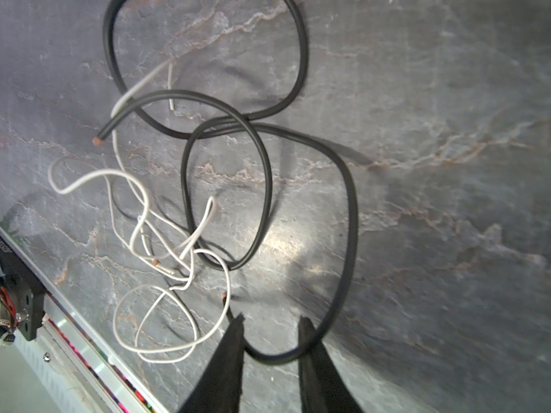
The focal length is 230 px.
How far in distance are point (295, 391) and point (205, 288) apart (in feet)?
0.23

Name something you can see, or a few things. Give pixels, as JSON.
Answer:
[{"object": "black cable", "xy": [353, 214]}]

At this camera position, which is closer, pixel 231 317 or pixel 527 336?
pixel 527 336

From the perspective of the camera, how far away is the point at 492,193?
0.263 feet

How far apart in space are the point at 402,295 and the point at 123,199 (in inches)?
7.10

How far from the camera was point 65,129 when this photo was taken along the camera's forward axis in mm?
188

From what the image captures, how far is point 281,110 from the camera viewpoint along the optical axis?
10.6cm

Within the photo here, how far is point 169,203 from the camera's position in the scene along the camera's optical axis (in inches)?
5.77

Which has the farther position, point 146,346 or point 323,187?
point 146,346

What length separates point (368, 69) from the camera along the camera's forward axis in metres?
0.09

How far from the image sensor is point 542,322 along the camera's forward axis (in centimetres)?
8.0

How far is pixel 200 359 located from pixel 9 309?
266 mm

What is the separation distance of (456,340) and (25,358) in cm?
44.0

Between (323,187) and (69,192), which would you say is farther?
(69,192)

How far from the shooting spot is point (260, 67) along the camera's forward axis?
10.9 cm

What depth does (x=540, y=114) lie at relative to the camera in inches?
2.86

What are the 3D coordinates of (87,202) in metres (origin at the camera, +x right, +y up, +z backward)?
(-0.156, 0.003, -0.187)

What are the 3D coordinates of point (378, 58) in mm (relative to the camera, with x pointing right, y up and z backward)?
(39, 53, -88)
